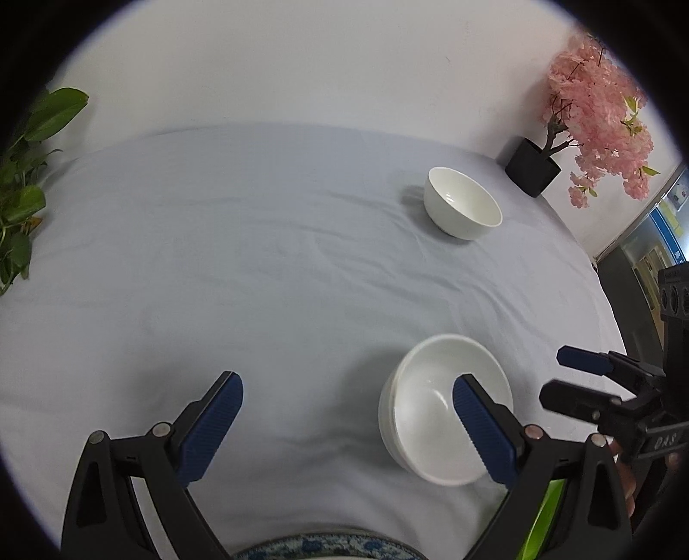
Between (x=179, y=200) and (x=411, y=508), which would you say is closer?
(x=411, y=508)

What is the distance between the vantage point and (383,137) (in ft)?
1.365

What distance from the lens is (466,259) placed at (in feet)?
0.958

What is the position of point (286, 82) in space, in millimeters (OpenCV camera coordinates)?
(-93, -336, 304)

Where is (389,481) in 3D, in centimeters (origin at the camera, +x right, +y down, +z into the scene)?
(3.2, 13.2, 15.5)

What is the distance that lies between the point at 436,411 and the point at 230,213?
26.3cm

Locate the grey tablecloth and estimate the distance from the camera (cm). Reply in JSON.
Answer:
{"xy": [259, 258], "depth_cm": 22.2}

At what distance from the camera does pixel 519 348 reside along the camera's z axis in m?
0.245

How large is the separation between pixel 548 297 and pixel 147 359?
18.80 inches

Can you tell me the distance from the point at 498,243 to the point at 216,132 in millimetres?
459

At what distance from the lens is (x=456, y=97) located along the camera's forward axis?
37.0cm

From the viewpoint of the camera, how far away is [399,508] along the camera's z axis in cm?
14.4

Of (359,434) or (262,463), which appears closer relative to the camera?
(262,463)

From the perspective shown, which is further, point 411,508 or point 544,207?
point 544,207

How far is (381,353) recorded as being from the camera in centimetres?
20.6

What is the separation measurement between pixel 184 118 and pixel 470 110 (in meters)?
0.539

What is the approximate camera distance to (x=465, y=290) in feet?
0.871

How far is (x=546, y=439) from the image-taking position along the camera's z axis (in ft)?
0.187
